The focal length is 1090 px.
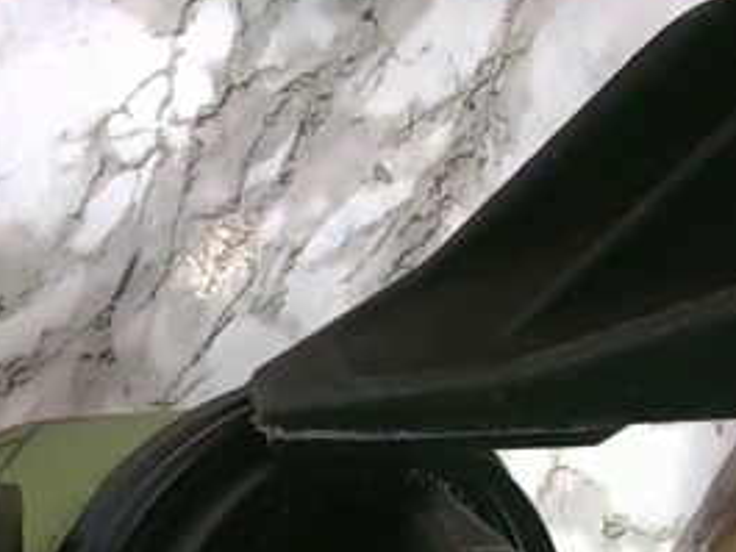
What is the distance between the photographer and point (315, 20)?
0.294m

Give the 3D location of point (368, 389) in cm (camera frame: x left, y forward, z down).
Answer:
(0.0, 12.8, 1.3)

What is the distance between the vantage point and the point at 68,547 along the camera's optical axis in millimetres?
135

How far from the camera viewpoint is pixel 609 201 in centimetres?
14.3

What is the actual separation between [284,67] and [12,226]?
0.088 meters

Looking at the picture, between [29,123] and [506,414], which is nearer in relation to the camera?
[506,414]

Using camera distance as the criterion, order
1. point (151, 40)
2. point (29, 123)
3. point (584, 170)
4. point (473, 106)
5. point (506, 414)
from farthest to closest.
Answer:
1. point (473, 106)
2. point (151, 40)
3. point (29, 123)
4. point (584, 170)
5. point (506, 414)

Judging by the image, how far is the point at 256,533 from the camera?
13.5 cm

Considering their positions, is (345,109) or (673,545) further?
(673,545)

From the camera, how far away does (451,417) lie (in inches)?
4.81

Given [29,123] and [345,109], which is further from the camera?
[345,109]

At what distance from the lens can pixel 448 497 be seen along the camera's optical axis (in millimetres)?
137

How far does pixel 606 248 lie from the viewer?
12.5 centimetres

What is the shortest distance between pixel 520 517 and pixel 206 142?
140 mm

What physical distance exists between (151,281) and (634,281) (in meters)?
0.156

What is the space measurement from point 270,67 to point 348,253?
0.053 meters

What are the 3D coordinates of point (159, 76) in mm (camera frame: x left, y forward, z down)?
(50, 262, -48)

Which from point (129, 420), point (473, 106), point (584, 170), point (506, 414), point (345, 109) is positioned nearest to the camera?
point (506, 414)

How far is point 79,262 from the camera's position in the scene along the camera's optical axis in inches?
9.65

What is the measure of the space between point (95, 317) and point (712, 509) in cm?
26.1

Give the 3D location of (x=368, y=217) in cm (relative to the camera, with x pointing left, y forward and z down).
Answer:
(0.1, 30.3, -1.6)

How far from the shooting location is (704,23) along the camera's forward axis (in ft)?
0.464
